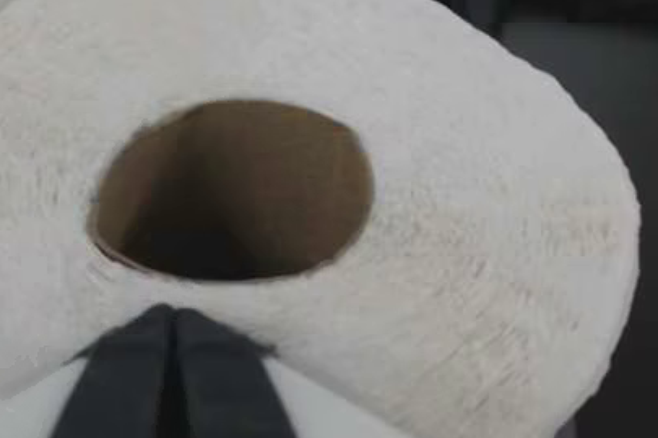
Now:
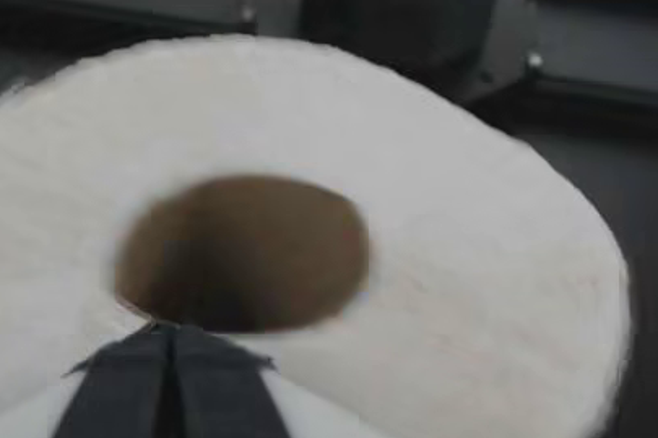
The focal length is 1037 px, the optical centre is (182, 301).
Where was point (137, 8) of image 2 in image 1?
out of view
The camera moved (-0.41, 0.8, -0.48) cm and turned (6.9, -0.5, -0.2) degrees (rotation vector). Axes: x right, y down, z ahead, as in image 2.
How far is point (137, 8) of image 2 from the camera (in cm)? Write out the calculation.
Match in image 1: out of view, so can't triangulate
Depth by eye: about 67.5 cm
